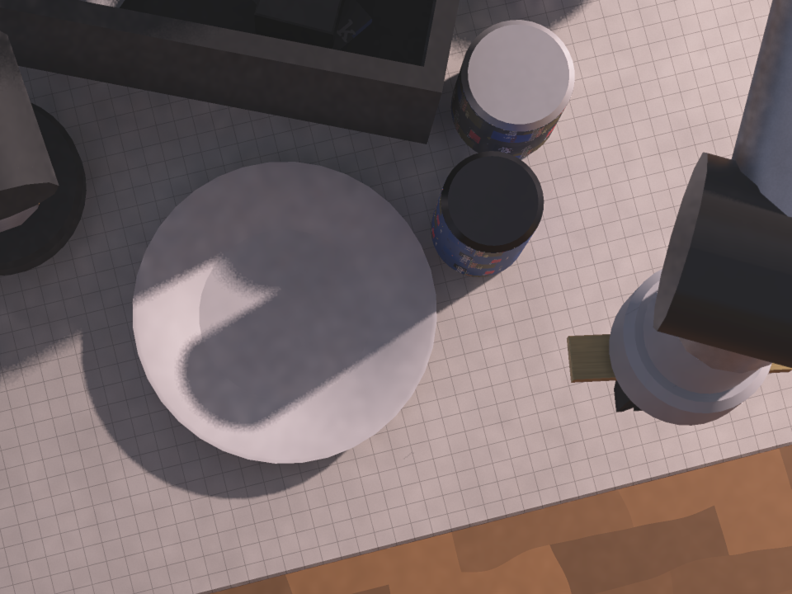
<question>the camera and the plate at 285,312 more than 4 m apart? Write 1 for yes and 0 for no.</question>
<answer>0</answer>
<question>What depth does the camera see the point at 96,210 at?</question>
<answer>Around 1.68 m.</answer>
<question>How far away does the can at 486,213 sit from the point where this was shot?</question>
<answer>1.57 m from the camera.</answer>
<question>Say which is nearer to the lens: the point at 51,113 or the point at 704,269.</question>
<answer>The point at 704,269, by the look of it.</answer>
